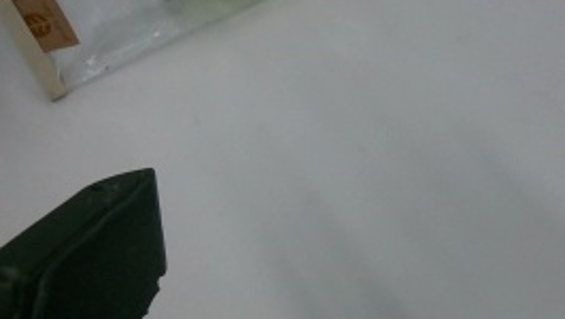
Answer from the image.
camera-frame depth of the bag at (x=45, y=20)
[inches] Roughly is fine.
10 in.
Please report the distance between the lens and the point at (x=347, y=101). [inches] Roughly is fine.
10 in.
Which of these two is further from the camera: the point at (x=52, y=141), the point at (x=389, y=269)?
The point at (x=52, y=141).
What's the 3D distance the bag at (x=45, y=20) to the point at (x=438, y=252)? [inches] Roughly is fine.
9 in.
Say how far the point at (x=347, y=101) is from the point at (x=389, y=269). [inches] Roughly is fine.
4 in.
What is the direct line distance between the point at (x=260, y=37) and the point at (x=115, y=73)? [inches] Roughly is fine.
3 in.
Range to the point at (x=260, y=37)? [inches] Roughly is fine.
11 in.
